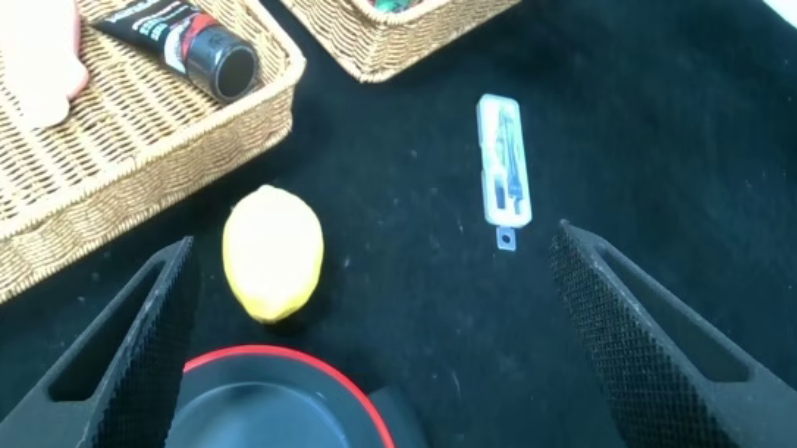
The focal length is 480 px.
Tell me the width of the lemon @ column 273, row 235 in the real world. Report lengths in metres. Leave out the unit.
0.066

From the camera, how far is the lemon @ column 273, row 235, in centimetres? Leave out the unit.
28.7

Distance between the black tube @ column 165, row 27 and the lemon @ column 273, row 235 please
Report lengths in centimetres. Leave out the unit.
18.8

